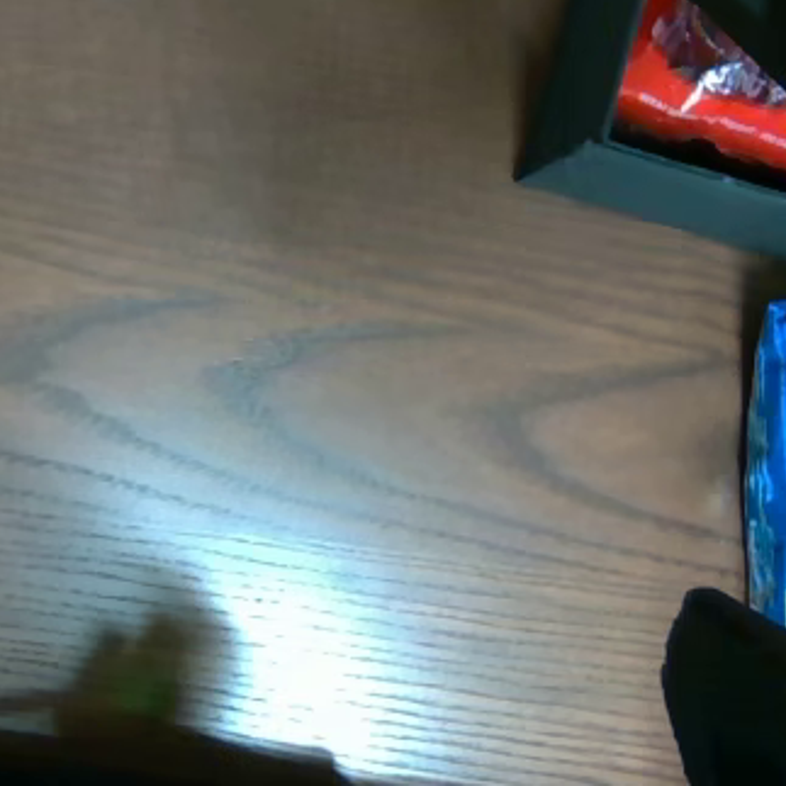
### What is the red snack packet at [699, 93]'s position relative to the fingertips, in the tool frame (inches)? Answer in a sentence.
The red snack packet at [699, 93] is 5.7 inches to the right, 1.2 inches up and 8.9 inches forward.

